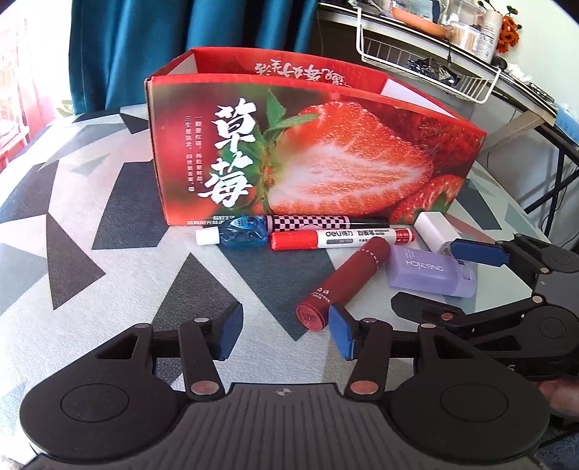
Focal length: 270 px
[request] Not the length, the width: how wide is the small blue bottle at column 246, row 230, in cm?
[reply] 2.2 cm
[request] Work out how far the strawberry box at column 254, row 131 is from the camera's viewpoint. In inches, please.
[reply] 6.8 in
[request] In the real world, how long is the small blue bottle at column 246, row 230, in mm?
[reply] 56 mm
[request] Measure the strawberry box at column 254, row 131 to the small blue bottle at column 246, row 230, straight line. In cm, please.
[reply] 7.5 cm
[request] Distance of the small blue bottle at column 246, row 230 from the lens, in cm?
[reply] 20.6 cm
